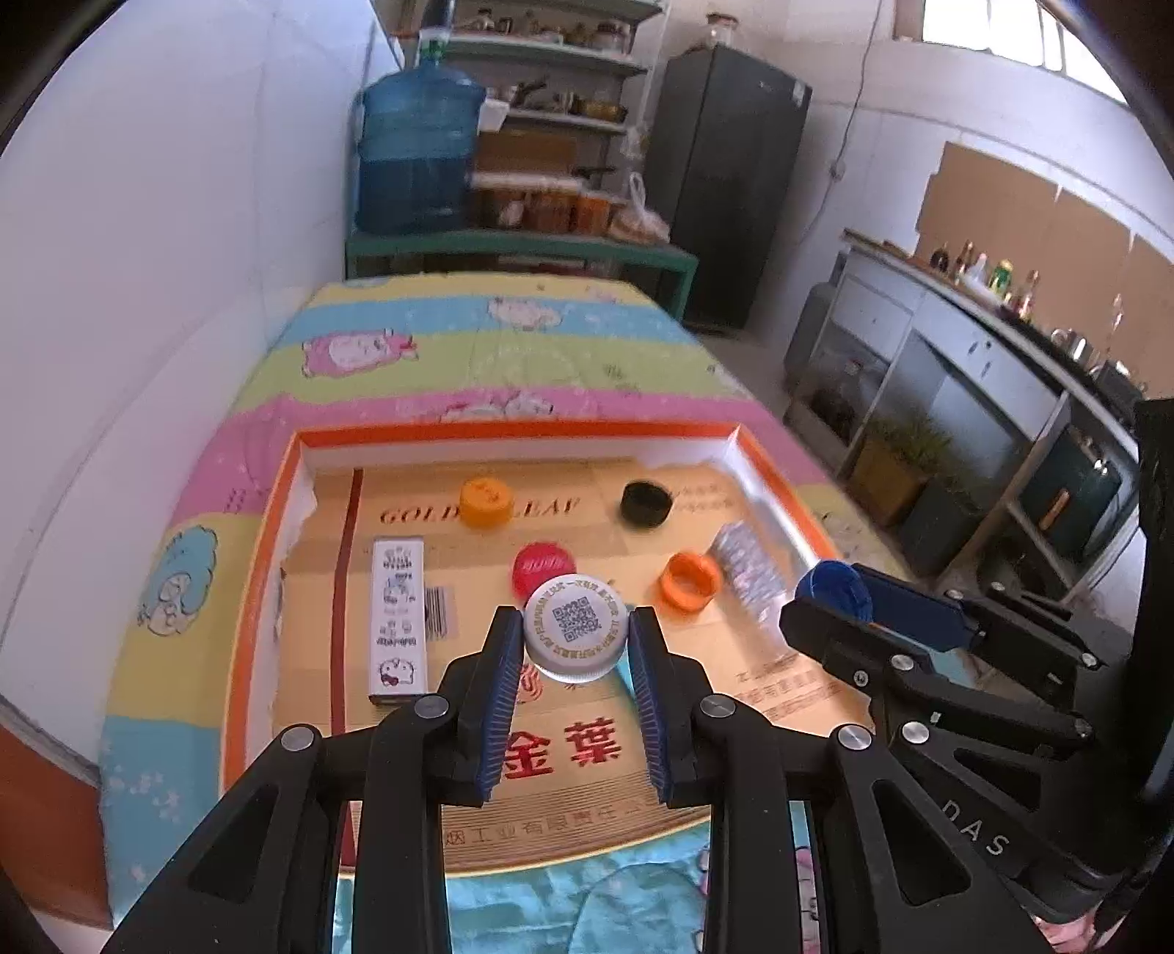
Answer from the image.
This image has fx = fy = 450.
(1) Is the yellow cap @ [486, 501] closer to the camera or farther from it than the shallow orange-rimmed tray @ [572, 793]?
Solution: Farther.
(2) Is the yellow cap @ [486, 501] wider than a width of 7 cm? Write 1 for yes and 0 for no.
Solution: 0
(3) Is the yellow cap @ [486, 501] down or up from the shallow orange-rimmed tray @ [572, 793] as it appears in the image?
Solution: Up.
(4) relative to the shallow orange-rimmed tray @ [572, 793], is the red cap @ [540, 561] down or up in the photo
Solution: Up.
